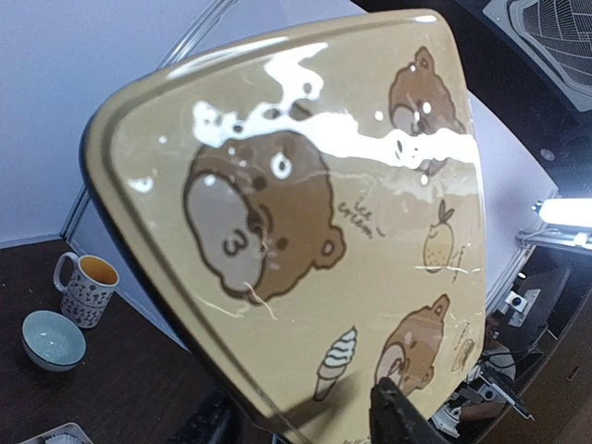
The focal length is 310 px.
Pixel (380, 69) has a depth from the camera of 3.1 in.
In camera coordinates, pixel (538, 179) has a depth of 26.9 in.
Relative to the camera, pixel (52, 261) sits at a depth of 21.7 in.
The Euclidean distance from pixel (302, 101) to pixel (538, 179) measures 35.4 in.
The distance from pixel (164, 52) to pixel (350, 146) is 30.8 in.
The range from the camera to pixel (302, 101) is 2.7 in.
